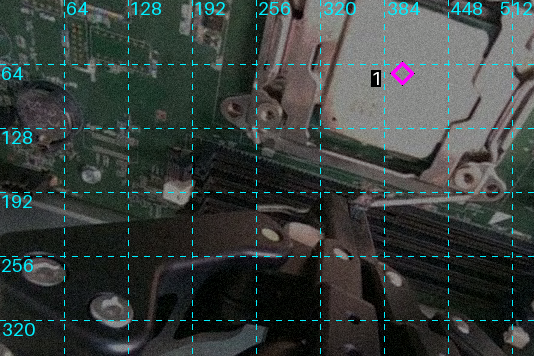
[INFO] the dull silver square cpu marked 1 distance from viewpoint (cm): 14
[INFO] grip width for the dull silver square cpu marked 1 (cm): 4
